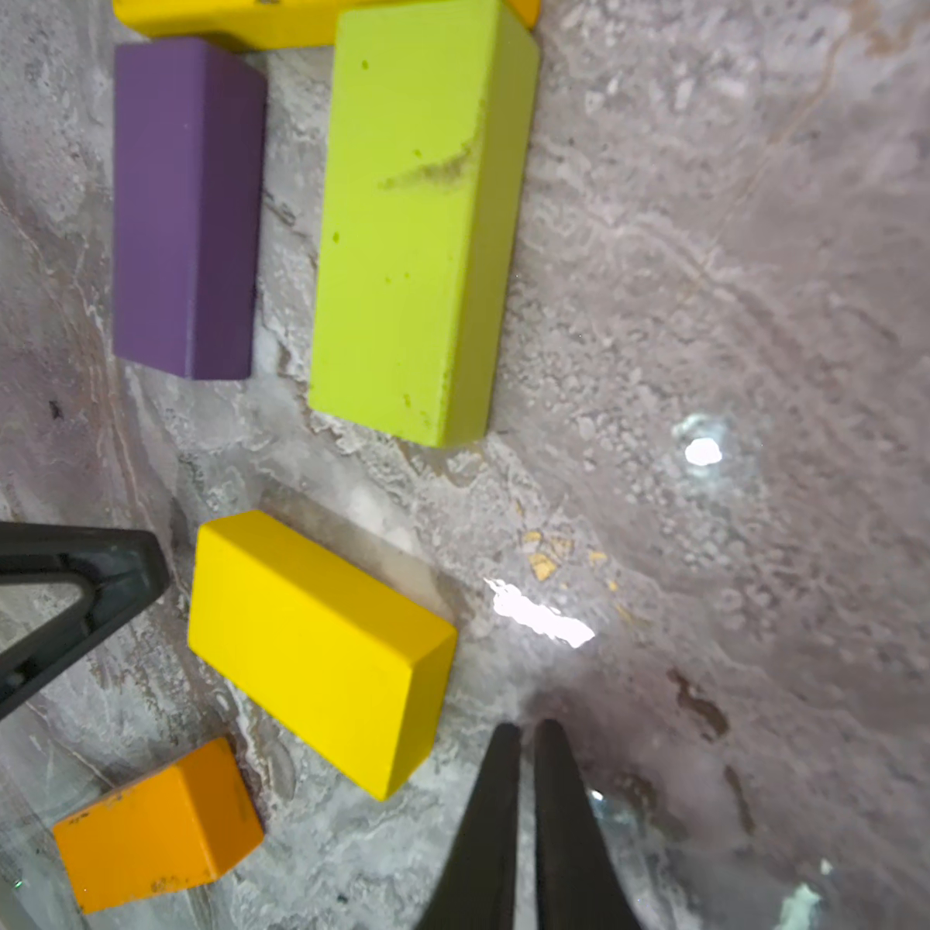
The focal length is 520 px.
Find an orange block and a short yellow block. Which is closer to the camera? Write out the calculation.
Orange block: at (154, 830), depth ≈ 13.9 cm
Short yellow block: at (323, 643), depth ≈ 10.0 cm
Compare the depths: 10.0 < 13.9
Closer to the camera: short yellow block
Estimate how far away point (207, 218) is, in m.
0.105
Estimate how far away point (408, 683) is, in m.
0.092
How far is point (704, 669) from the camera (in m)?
0.084
